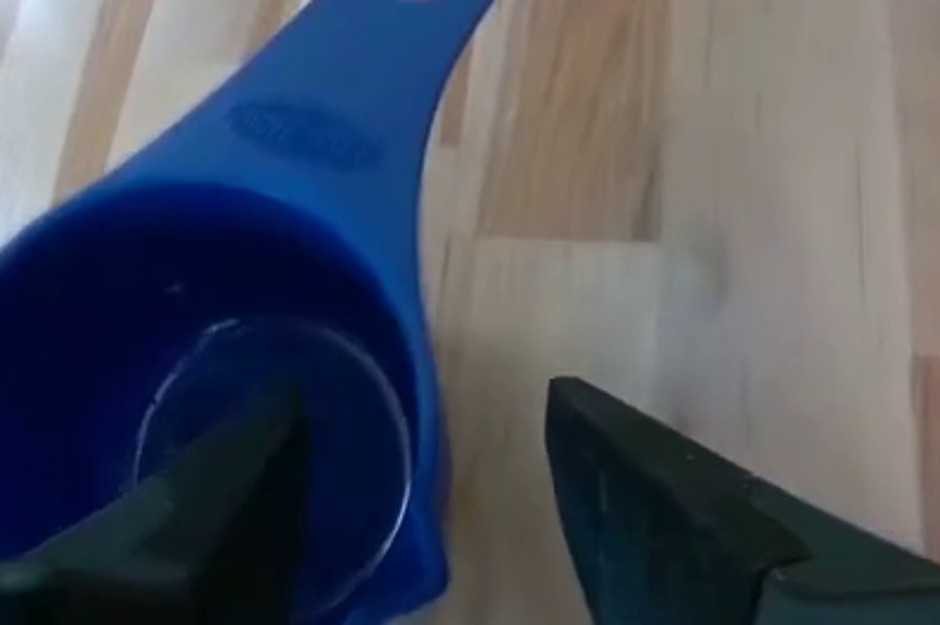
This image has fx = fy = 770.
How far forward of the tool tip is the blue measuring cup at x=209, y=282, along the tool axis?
Around 3.3 centimeters forward.
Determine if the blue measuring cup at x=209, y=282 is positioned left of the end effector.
Yep
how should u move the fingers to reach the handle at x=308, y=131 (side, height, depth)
2.0 centimeters left, 3.6 centimeters up and 2.4 centimeters forward.
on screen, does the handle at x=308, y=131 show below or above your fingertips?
The handle at x=308, y=131 appears above the fingertips in the photo.
